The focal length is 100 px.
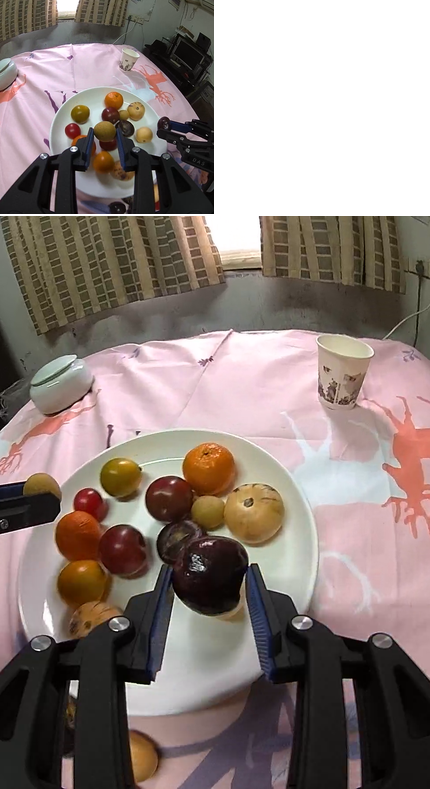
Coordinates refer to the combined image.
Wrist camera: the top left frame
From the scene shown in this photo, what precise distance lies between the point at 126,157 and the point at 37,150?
189 mm

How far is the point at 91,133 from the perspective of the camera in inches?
4.39

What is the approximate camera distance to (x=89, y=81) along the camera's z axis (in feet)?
1.041

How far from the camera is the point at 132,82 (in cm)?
35.2

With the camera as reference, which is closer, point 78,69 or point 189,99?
point 78,69

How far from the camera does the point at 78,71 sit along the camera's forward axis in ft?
1.105

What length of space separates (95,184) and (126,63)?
0.381m

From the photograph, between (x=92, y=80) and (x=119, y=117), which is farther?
(x=92, y=80)

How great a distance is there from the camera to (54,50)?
398 millimetres

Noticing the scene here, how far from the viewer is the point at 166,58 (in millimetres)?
888

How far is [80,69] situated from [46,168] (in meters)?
0.351

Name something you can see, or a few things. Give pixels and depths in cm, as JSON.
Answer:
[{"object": "dark red plum", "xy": [110, 114], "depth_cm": 21.1}, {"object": "round yellow-brown fruit", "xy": [105, 133], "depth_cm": 11.3}, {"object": "pink tabletop", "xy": [38, 79], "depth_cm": 27.8}, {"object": "striped pale melon fruit", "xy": [136, 111], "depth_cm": 23.7}, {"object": "orange mandarin", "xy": [114, 101], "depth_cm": 23.3}, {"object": "green-yellow tomato", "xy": [80, 114], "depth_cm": 19.9}]

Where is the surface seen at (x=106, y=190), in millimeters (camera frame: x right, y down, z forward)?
(1, 151, 137)

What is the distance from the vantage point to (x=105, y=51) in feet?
1.518

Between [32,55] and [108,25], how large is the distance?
2.660 feet

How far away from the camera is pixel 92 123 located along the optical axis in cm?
22.7

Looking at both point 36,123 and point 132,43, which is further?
point 132,43

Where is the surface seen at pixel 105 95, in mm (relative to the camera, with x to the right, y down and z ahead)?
(-5, -30, 265)
